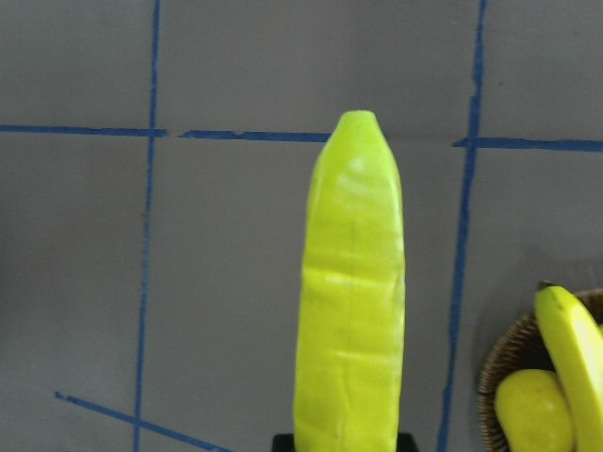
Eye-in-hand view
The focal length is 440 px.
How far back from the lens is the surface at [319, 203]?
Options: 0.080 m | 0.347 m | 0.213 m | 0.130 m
0.130 m
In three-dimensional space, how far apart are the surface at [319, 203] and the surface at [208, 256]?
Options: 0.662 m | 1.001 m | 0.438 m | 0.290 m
0.438 m
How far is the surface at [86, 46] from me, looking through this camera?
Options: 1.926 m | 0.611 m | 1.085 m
0.611 m
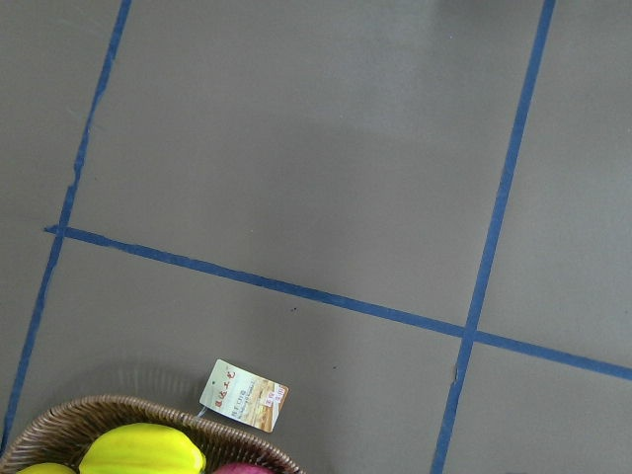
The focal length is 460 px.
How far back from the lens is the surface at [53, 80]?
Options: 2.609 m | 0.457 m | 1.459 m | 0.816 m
0.457 m
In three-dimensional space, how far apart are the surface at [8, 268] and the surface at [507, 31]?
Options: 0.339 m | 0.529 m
0.529 m
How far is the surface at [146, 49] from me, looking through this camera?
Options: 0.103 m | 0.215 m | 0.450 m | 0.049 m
0.450 m
